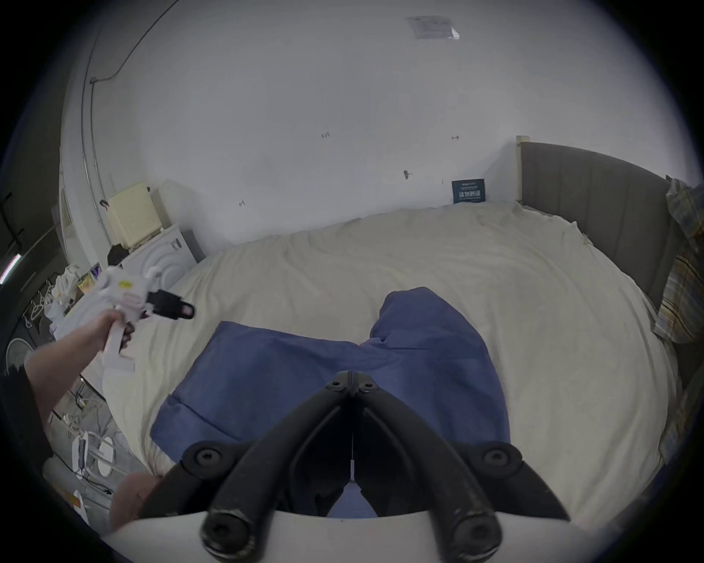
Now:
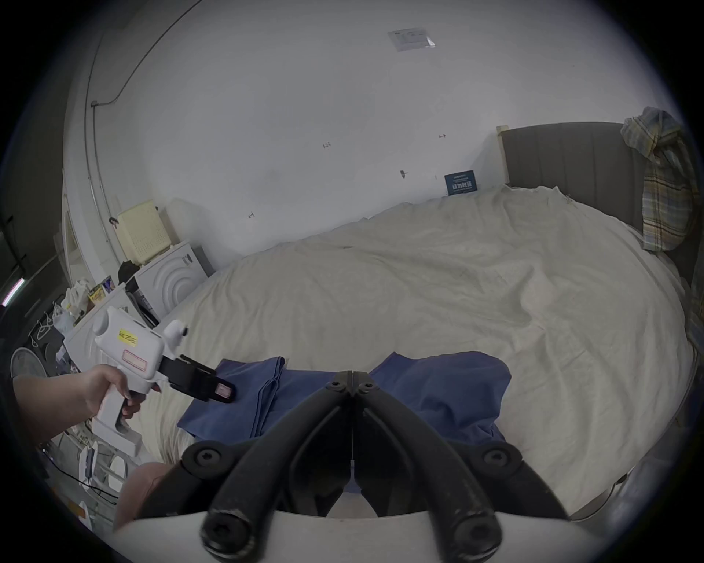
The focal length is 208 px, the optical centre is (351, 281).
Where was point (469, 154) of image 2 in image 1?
[482, 160]
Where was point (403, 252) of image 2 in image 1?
[388, 283]
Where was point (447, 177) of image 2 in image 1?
[454, 183]
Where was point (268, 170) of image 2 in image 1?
[261, 158]
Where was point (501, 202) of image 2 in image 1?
[509, 225]
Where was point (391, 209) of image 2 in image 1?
[389, 212]
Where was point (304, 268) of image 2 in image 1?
[284, 279]
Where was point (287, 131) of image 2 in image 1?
[284, 117]
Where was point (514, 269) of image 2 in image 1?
[507, 338]
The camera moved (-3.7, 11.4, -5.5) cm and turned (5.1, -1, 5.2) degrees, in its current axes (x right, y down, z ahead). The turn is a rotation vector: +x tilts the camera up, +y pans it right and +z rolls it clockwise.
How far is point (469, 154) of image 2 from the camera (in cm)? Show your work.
Match in image 1: (482, 160)
Lens distortion: too large to triangulate
Depth ≈ 86.3 cm
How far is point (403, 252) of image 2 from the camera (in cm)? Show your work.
Match in image 1: (388, 283)
Lens distortion: small
Without the rotation = (388, 283) rotated by (-5.1, 1, -5.2) degrees = (393, 298)
Disparity in y = 298 − 252 = 46 px
Pixels from centre = 298 − 281 = 17 px
Depth = (focal length × move down − pixels from centre × move ahead) / disparity = (208 × 11.4 − 17 × (-5.5)) / 46 = (2371.2 − (-93.5)) / 46 = 2464.7 / 46 = 53.6 cm
